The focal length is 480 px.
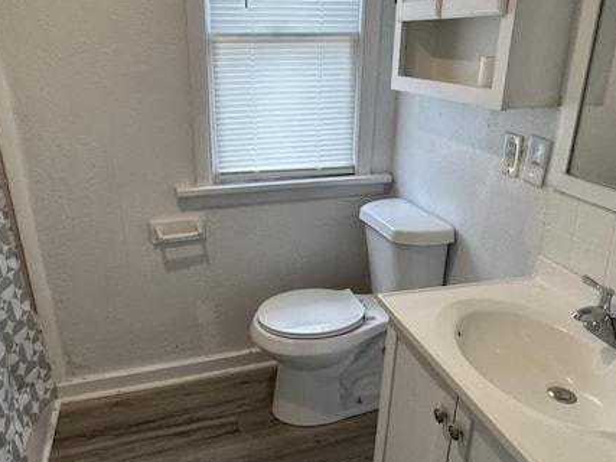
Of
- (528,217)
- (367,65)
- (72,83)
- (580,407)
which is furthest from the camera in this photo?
(367,65)

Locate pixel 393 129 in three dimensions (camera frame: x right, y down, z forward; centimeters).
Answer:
(37, -45, 213)

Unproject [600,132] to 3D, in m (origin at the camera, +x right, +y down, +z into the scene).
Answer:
(0.70, -0.24, 1.18)

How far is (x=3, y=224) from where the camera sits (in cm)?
165

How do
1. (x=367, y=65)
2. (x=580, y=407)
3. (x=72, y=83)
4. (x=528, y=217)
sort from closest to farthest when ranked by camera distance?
1. (x=580, y=407)
2. (x=528, y=217)
3. (x=72, y=83)
4. (x=367, y=65)

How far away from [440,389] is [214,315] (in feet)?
4.32

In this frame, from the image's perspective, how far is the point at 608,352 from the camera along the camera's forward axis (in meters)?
1.06

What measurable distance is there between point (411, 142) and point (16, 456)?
181 centimetres

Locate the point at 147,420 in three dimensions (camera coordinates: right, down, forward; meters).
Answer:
(-0.67, 0.79, 1.99)

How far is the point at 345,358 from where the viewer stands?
1.85 meters

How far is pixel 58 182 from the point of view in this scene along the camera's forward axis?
1784 millimetres

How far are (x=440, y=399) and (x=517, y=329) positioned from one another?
294 mm

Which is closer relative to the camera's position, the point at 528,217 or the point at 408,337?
the point at 408,337

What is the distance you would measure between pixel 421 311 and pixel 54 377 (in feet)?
5.46

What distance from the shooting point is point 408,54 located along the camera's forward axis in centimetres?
160

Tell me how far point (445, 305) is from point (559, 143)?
0.52 meters

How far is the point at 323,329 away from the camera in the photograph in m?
1.77

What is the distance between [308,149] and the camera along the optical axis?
2069 mm

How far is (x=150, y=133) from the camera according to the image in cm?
183

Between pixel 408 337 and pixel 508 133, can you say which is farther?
pixel 508 133

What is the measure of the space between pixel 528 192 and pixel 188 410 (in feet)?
5.17

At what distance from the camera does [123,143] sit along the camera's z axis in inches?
71.1

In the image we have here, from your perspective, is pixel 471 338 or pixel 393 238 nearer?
pixel 471 338
